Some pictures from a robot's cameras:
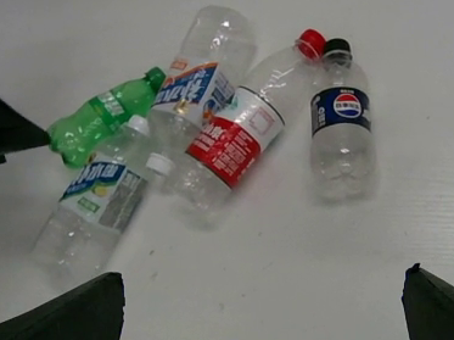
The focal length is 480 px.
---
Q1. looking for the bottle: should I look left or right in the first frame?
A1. left

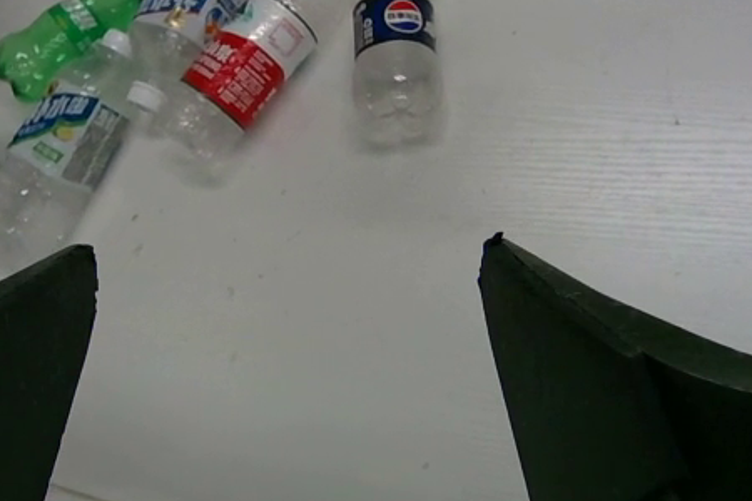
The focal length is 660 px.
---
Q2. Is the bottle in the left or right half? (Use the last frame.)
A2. left

